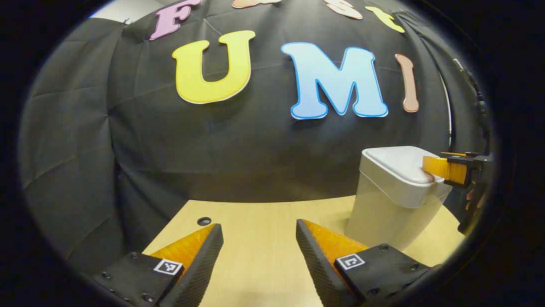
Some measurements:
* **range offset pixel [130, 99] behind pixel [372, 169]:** 182 mm.
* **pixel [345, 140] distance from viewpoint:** 538 mm.
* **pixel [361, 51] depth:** 450 mm.
